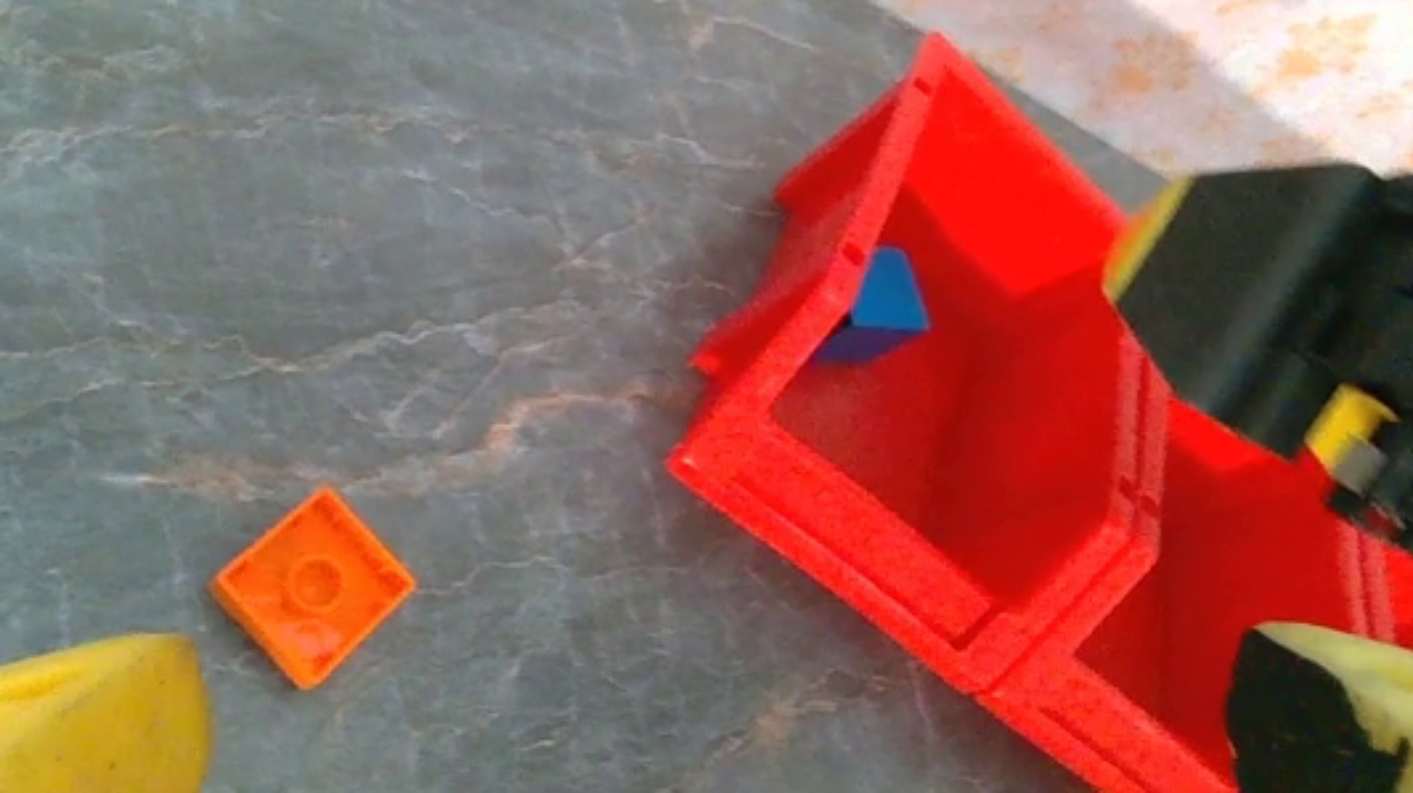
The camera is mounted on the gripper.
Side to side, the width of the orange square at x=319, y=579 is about 0.034 m.
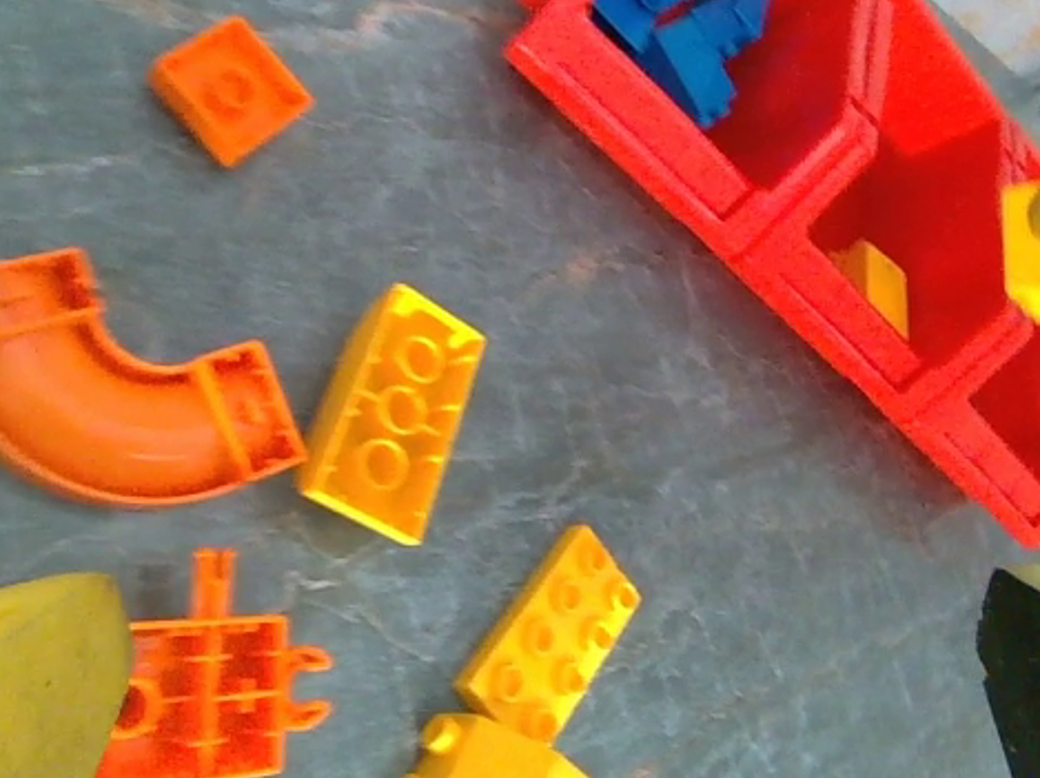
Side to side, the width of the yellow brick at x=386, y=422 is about 0.035 m.
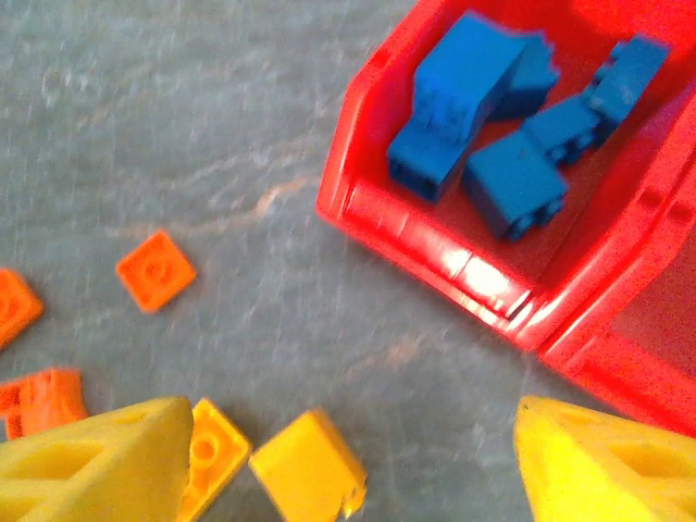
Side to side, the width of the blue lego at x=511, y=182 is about 0.039 m.
